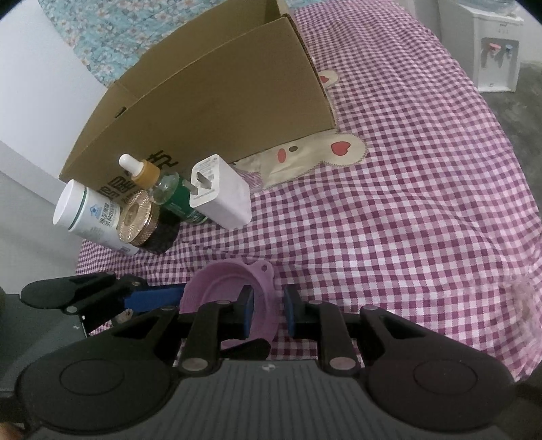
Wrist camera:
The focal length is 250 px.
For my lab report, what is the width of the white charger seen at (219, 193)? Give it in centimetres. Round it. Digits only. 6
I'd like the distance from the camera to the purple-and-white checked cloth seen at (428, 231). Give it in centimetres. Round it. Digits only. 14
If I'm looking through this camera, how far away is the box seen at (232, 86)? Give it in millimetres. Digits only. 161
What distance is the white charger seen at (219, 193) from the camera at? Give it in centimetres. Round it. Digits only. 17
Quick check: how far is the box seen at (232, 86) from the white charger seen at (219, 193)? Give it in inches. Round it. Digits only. 3
